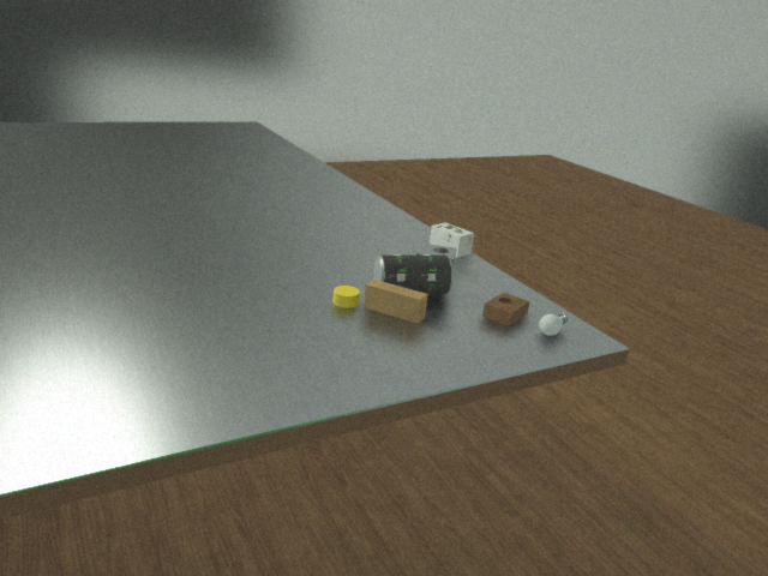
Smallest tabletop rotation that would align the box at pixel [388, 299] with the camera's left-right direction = 26°
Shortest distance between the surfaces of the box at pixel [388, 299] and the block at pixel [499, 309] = 0.10 m
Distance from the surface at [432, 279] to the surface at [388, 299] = 0.10 m
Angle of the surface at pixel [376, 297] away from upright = 0°
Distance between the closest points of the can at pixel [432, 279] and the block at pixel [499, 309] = 0.07 m
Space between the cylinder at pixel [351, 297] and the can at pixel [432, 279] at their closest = 0.04 m
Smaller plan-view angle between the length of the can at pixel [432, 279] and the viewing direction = 76°
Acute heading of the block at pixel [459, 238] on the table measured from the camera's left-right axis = 47°
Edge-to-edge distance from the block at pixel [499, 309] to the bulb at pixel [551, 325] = 0.04 m
